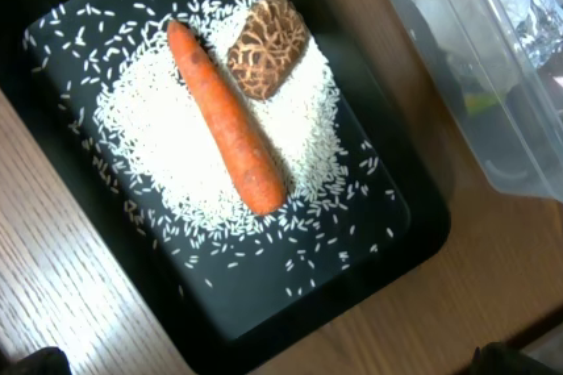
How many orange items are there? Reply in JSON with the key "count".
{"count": 1}
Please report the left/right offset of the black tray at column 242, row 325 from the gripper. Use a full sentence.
The side-to-side move that centers the gripper on the black tray at column 242, row 325 is 21 mm to the left.
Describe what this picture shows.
A carrot and a brown mushroom with a cracked pattern lie on white rice in a black tray on a wooden surface, with a clear plastic container nearby.
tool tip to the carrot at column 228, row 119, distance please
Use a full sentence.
The carrot at column 228, row 119 lies roughly 195 mm from the fingertips.
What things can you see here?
A carrot, a brown patterned mushroom, white rice, a black tray, a clear plastic container and a wooden surface.
